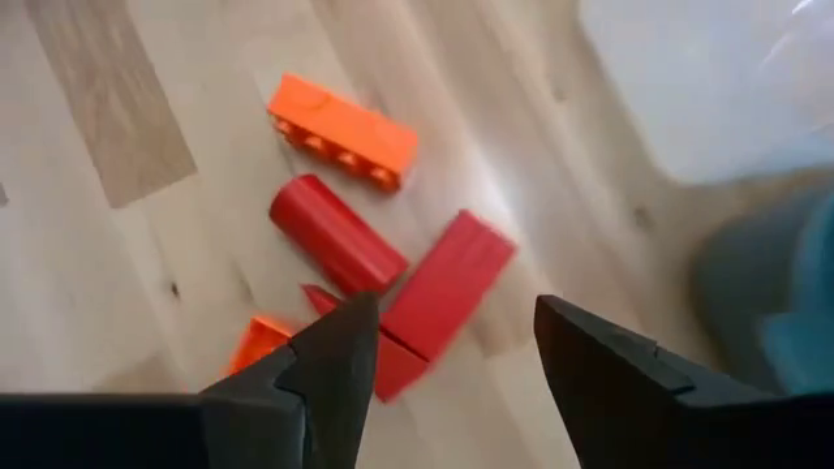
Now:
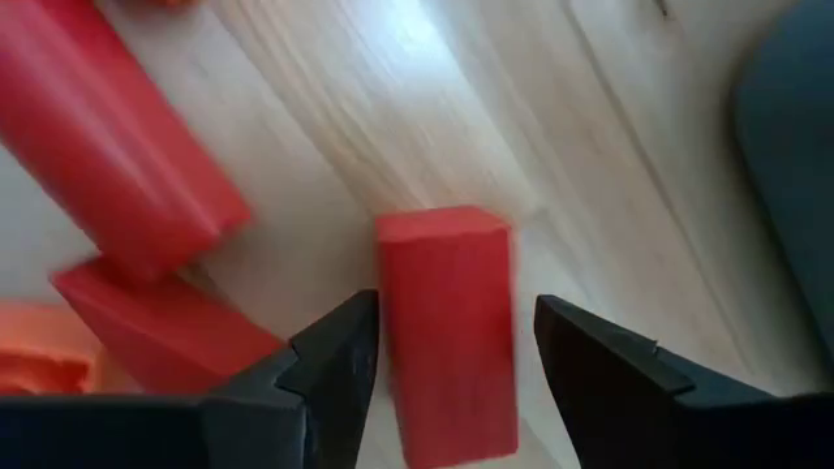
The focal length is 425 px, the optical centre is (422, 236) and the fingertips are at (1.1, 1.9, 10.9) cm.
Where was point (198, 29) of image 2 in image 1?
[395, 203]
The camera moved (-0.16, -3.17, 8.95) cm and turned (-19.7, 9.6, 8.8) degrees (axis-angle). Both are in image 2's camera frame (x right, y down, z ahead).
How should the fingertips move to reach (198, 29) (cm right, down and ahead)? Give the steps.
In image 1: (395, 203)
Lens distortion: small
Corrected for the turn = (395, 203) rotated by (19.7, -9.6, -8.8) degrees = (298, 54)
Shift in x = 298 − 198 = 100 px
Pixels from centre = 298 − 422 = -124 px
Depth = (focal length × move right − pixels from centre × move ahead) / shift = (425 × (-0.16) − (-124) × 8.95) / 100 = (-68 − (-1109.8)) / 100 = 1041.8 / 100 = 10.4 cm
Right of the camera = (x − centre x) × depth / focal length = (198 − 422) × 10.4 / 425 = -5.5 cm
Down from the camera = (y − centre y) × depth / focal length = (29 − 236) × 10.4 / 425 = -5.1 cm
Offset = (right, down, depth) − fingertips = (-5.5, -5.1, 10.4) − (1.1, 1.9, 10.9) = (-6.6, -7.0, -0.5) cm
Would closing now pinch that exact spot? no
